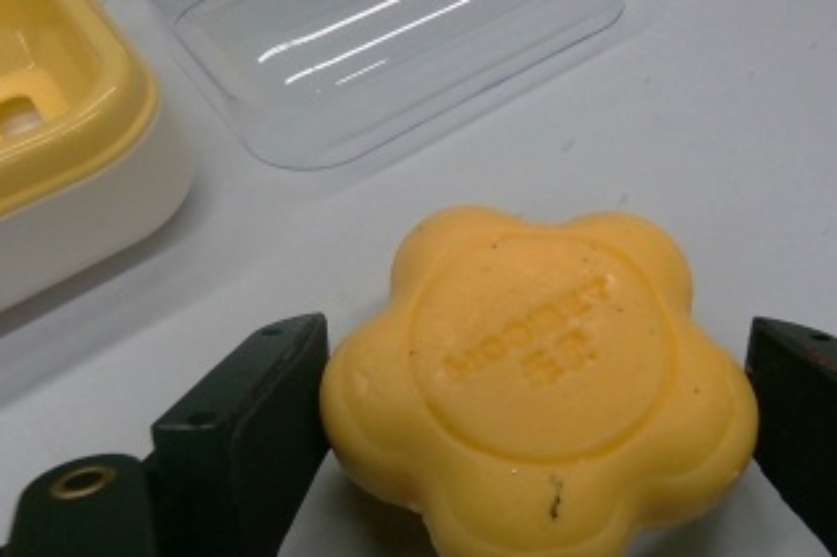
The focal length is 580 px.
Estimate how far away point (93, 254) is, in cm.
12.0
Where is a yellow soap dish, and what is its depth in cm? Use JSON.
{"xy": [59, 157], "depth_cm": 10.4}
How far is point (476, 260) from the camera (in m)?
0.076
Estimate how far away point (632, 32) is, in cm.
17.4
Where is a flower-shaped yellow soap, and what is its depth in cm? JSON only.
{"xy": [539, 407], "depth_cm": 6.7}
